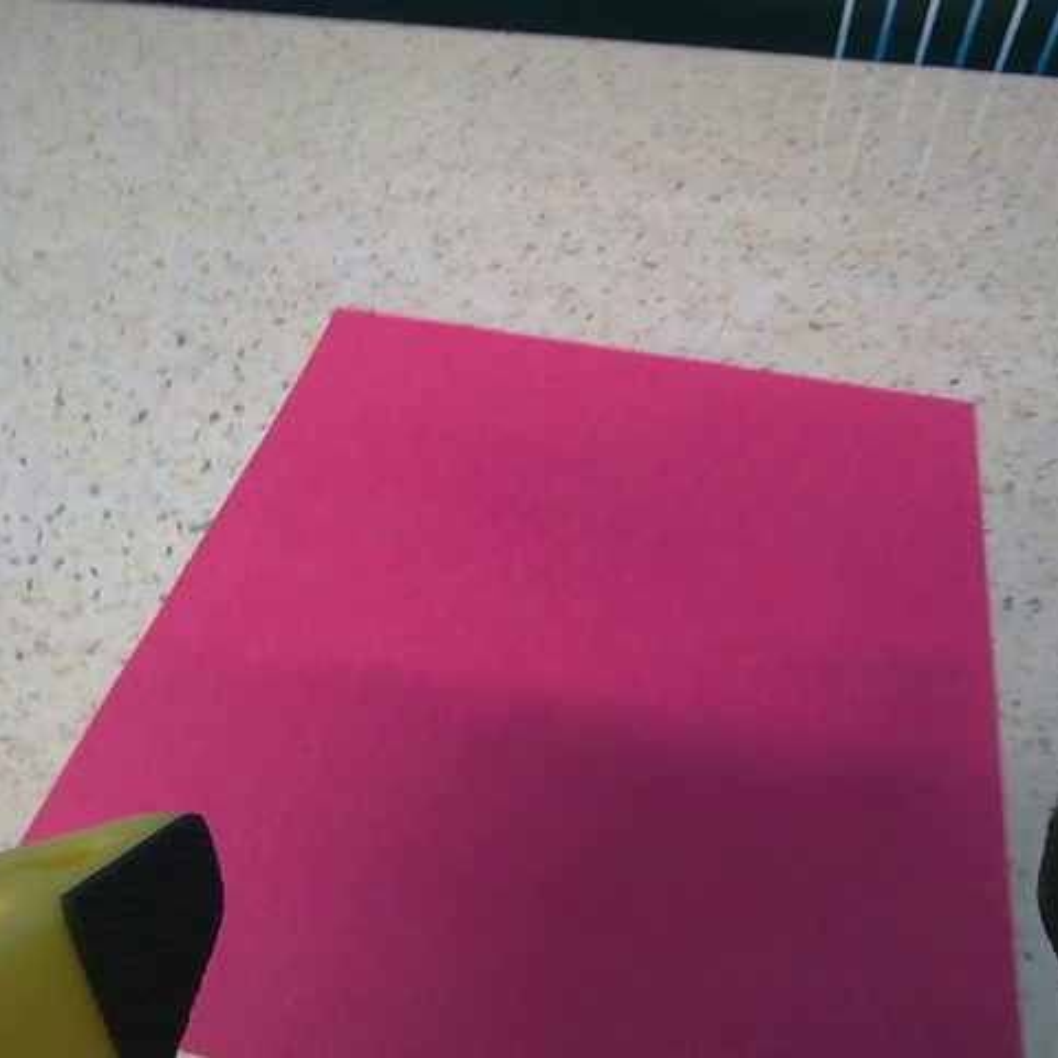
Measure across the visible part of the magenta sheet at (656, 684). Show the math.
True span ≈ 19.4 cm
Endpoints: (115, 684), (995, 684)
Span in the image = 995 − 115 = 880 px
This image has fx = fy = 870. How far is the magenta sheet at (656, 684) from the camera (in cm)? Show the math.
Distance = focal length × true span ÷ span in the image = 870 × 19.4 ÷ 880 = 19.2 cm
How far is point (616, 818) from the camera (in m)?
0.172
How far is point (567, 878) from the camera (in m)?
0.165
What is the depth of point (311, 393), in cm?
24.2
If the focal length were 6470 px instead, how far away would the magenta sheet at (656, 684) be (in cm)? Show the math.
Distance = focal length × true span ÷ span in the image = 6470 × 19.4 ÷ 880 = 142.6 cm
